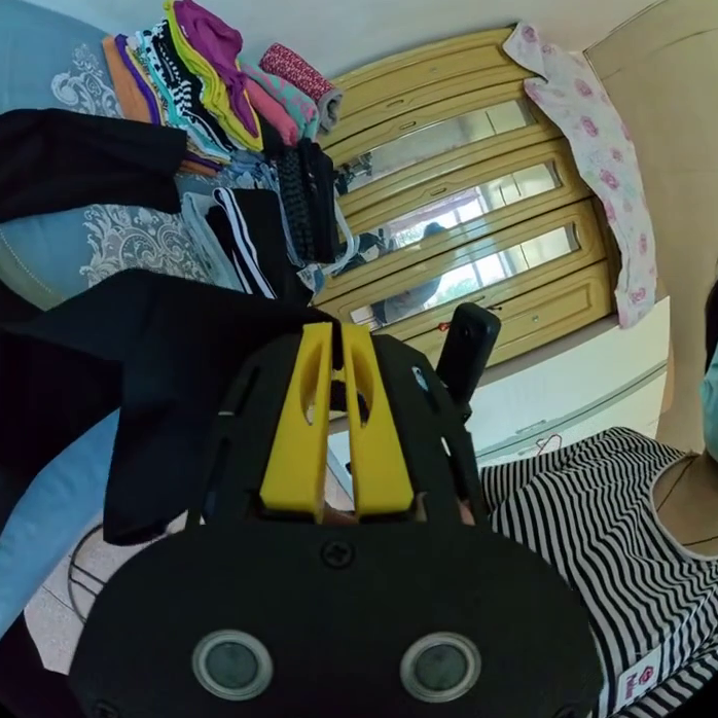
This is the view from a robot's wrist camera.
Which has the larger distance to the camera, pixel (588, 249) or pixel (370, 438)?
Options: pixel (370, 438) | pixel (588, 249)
pixel (588, 249)
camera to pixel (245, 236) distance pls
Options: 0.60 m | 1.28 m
0.60 m
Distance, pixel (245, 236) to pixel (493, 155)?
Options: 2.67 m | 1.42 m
1.42 m
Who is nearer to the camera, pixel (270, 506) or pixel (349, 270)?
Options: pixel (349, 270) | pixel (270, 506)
pixel (270, 506)
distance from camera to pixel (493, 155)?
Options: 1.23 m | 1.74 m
1.23 m
